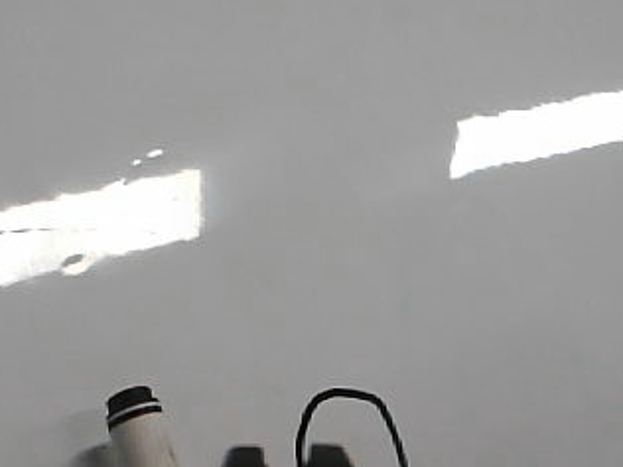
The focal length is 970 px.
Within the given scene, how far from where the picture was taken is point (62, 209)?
30.0 centimetres

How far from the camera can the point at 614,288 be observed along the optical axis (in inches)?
16.46

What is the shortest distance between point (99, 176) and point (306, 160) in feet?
0.274

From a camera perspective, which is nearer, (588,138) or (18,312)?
(18,312)

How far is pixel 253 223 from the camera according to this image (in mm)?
335

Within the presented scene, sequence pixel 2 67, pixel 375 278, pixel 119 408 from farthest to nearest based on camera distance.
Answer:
pixel 375 278 → pixel 2 67 → pixel 119 408

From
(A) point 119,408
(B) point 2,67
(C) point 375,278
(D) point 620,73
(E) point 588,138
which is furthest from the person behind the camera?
(D) point 620,73

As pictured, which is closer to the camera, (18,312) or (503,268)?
(18,312)

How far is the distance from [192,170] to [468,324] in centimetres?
11.9

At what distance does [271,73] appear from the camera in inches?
14.73

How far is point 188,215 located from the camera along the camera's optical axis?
1.061 ft

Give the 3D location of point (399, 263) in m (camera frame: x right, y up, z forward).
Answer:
(0.033, -0.011, 0.362)

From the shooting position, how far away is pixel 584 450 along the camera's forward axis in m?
0.364

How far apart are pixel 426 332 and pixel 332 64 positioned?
0.118 meters

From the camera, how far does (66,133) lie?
1.033 ft

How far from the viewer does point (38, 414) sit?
26.5 centimetres

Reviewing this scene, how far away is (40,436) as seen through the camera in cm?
26.3

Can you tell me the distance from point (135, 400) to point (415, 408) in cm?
11.1

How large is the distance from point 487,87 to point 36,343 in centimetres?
24.7

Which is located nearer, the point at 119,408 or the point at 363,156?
the point at 119,408

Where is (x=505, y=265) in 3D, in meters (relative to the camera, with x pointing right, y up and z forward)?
(0.078, -0.013, 0.391)

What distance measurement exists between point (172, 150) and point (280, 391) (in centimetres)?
9.1

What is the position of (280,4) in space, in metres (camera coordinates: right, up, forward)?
(-0.013, 0.093, 0.396)
